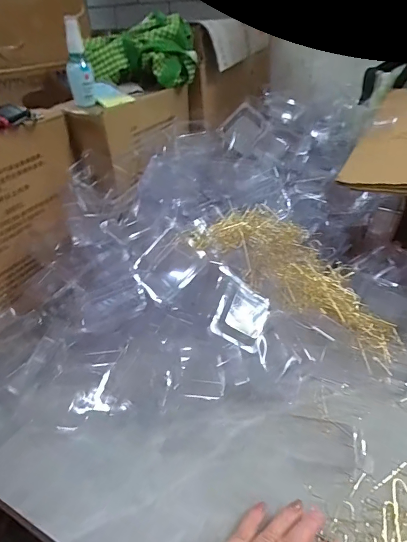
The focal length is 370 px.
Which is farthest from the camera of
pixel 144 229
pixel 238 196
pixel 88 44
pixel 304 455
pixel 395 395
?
pixel 88 44

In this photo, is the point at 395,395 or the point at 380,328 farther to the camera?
the point at 380,328

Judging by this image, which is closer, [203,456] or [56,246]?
[203,456]

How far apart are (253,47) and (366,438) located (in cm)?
84.2

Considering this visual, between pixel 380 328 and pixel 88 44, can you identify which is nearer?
pixel 380 328

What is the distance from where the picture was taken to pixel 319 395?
45.0cm

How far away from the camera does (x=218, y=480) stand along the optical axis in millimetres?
375

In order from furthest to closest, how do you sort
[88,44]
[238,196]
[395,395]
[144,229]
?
[88,44] > [238,196] > [144,229] > [395,395]

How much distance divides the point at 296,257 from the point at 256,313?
9.6 centimetres

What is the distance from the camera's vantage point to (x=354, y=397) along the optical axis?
0.447 metres

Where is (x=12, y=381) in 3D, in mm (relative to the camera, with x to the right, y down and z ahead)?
(-246, 143, 476)

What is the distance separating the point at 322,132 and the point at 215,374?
545mm

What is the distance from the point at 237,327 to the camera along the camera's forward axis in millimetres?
506

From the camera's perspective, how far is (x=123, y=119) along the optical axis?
1.954 feet

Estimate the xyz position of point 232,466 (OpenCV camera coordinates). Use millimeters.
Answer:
(30, 205, 387)

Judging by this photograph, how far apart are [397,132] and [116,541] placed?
663 mm

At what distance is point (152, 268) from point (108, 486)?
0.841ft

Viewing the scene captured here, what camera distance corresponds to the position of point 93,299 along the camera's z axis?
0.518 meters

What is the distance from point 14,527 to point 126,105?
764mm

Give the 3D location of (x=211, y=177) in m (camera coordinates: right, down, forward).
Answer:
(0.014, -0.161, 0.633)

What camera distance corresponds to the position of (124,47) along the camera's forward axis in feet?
2.204

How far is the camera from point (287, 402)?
44.3 centimetres

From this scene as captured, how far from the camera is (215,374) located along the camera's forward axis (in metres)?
0.473
